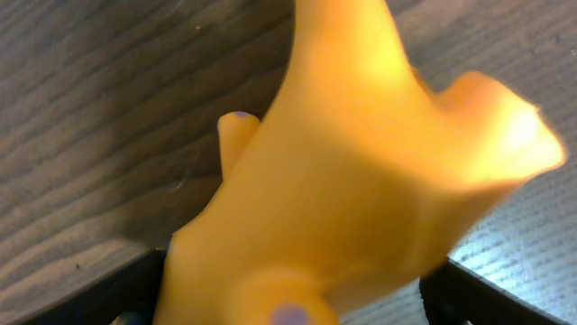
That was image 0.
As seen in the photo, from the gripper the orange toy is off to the right.
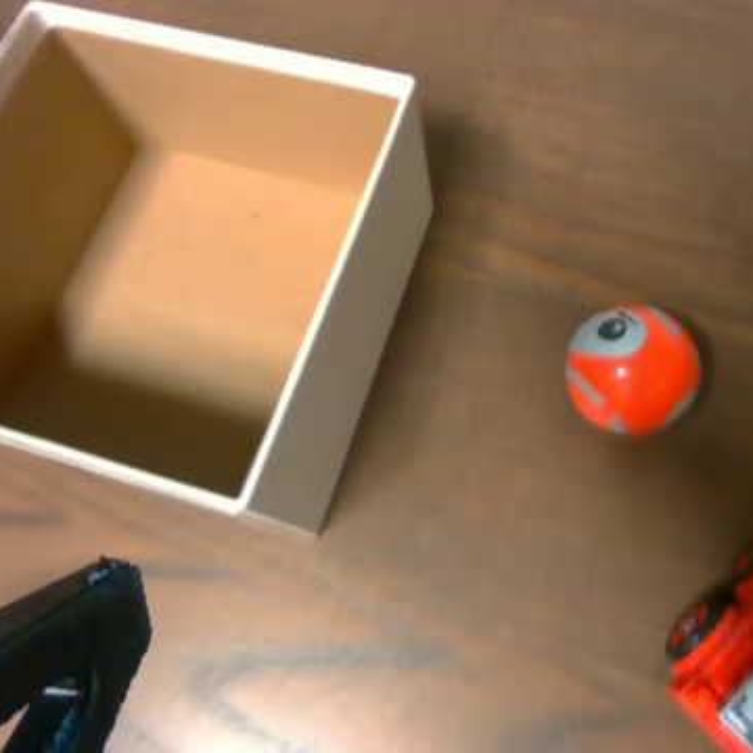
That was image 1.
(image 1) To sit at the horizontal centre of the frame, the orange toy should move left.
